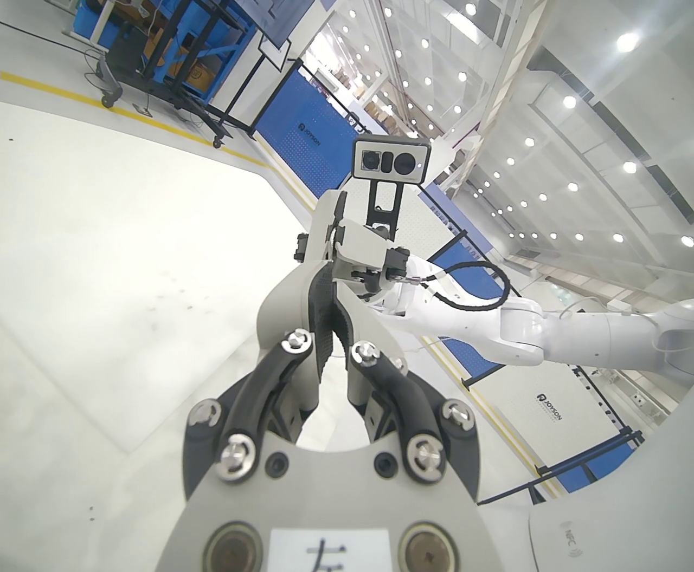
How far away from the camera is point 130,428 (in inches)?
7.92

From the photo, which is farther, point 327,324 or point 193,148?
point 193,148

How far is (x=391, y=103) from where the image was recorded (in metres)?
5.815

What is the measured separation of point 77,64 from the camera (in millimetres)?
1616

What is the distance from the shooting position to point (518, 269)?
5.976 metres

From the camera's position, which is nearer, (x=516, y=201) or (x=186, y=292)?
(x=186, y=292)

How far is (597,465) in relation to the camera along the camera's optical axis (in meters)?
2.418

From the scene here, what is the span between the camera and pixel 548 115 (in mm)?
4279

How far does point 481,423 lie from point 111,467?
367.4 cm

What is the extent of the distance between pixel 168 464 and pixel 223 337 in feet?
0.472

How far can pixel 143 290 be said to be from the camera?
279 mm

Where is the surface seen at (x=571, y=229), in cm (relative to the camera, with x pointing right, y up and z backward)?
(525.5, 126.0, -553.9)

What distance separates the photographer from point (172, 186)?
429 millimetres

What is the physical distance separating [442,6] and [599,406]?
20.349 feet

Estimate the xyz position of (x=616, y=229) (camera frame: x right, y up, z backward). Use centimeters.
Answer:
(539.2, 109.3, -460.0)

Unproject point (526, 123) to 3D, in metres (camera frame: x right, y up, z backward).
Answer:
(3.658, 3.131, -4.732)

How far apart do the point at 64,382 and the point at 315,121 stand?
137.75 inches

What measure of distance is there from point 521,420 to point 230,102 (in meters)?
5.111

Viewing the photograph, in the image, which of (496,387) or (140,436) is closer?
(140,436)

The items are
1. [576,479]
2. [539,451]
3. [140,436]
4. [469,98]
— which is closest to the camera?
[140,436]

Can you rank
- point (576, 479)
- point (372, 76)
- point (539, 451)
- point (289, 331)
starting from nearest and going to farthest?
1. point (289, 331)
2. point (576, 479)
3. point (539, 451)
4. point (372, 76)

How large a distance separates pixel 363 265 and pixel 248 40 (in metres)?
3.356

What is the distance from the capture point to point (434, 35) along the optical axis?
14.398 ft
